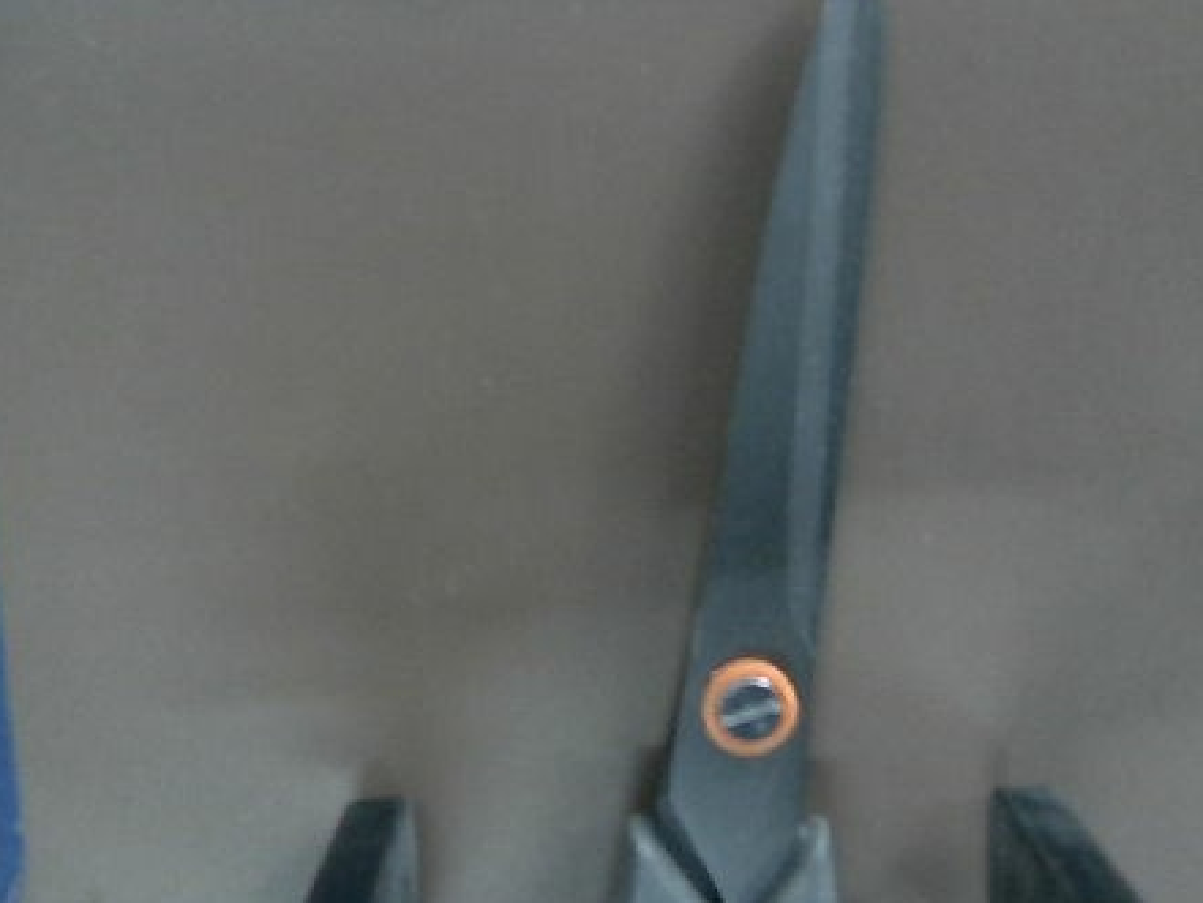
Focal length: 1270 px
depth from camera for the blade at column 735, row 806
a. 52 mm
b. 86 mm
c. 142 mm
c
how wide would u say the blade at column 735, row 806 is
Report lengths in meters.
0.013 m
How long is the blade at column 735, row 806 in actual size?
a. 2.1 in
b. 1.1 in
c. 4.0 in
c
